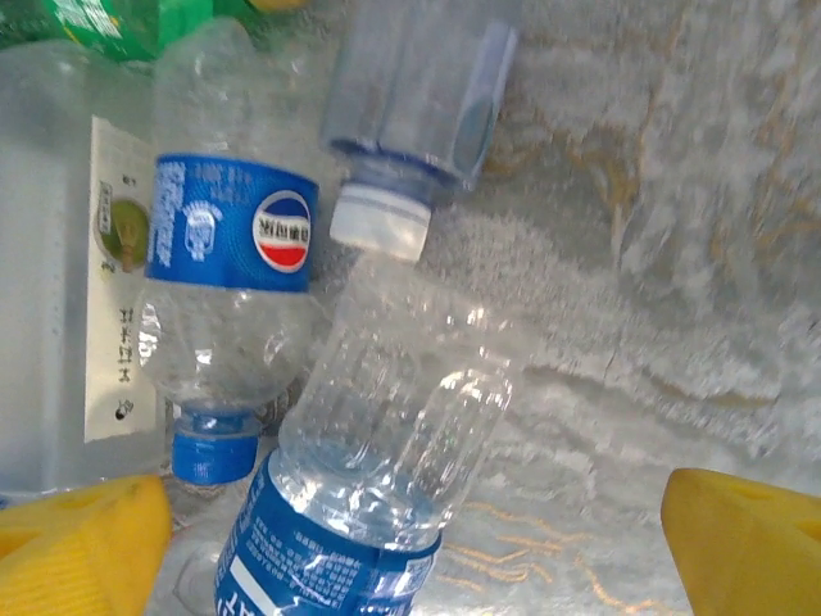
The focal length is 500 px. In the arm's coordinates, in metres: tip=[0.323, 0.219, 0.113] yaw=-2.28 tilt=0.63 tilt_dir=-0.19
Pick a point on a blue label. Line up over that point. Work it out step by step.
Blue label: at (205, 225)
Where the gripper would land: (504, 428)
Offset right in the picture ≈ -0.081 m
Offset up in the picture ≈ 0.069 m
Picture right, in the arm's axes = (cos(yaw), sin(yaw)) = (cos(-2.28), sin(-2.28)) = (-0.651, -0.759)
Picture up, in the arm's axes = (-sin(yaw), cos(yaw)) = (0.759, -0.651)
Move = offset right × picture right + offset up × picture up = -0.081 × (-0.651, -0.759) + 0.069 × (0.759, -0.651) = (0.105, 0.017) m
New position = tip + move = (0.323, 0.219) + (0.105, 0.017) = (0.428, 0.236) m
Distance to move = √(0.105² + 0.017²) = 0.106 m
Lined up before moving (within 0.02 m)? 0.106 ≥ 0.02, so no
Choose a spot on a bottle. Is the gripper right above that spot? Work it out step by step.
Bottle: at (218, 340)
Where the gripper would land: (504, 428)
Offset right in the picture ≈ -0.082 m
Offset up in the picture ≈ 0.032 m
Picture right, in the arm's axes = (cos(yaw), sin(yaw)) = (cos(-2.28), sin(-2.28)) = (-0.651, -0.759)
Picture up, in the arm's axes = (-sin(yaw), cos(yaw)) = (0.759, -0.651)
Move = offset right × picture right + offset up × picture up = -0.082 × (-0.651, -0.759) + 0.032 × (0.759, -0.651) = (0.078, 0.041) m
New position = tip + move = (0.323, 0.219) + (0.078, 0.041) = (0.401, 0.260) m
Distance to move = √(0.078² + 0.041²) = 0.088 m
Lined up (within 0.02 m)? 0.088 ≥ 0.02, so no
